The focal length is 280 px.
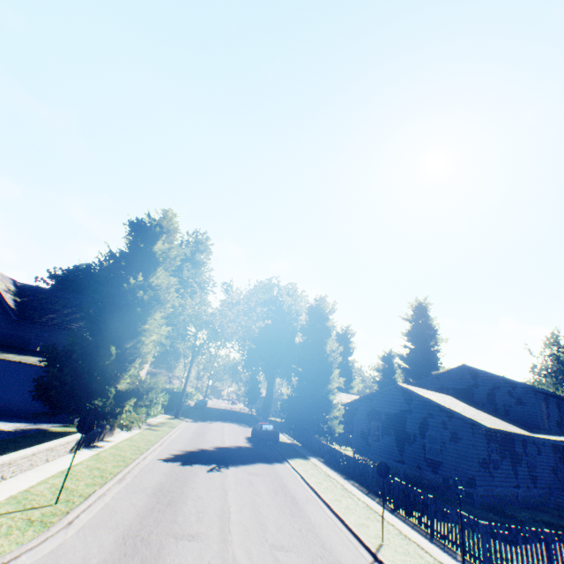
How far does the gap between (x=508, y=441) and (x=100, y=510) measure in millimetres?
24411

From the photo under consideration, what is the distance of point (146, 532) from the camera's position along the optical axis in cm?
771

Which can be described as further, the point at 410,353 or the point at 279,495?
the point at 410,353

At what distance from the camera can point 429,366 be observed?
155 ft

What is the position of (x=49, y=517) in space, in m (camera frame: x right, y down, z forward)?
(-6.11, 6.20, 7.42)

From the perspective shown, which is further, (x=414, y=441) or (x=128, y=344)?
(x=414, y=441)

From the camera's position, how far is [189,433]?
24.8 meters

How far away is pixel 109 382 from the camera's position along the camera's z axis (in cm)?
1638

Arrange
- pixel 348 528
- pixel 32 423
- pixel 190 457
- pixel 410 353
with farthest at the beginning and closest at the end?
1. pixel 410 353
2. pixel 32 423
3. pixel 190 457
4. pixel 348 528

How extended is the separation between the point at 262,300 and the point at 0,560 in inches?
2214

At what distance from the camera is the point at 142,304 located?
18516mm

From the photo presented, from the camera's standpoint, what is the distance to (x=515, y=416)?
2405cm

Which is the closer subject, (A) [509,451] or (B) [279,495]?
(B) [279,495]

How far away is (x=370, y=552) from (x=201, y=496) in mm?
6250

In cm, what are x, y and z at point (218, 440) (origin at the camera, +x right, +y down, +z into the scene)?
(-532, 1336, 2381)

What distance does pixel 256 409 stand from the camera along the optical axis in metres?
68.4

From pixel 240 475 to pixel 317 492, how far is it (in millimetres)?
4015

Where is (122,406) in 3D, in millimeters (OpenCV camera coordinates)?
(-9025, 7075, 16000)

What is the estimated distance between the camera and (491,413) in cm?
2328

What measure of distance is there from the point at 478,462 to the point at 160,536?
18787 mm

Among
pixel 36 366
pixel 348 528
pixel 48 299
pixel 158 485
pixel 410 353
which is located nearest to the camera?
pixel 348 528

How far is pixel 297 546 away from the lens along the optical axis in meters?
8.36

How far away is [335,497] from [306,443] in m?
15.5
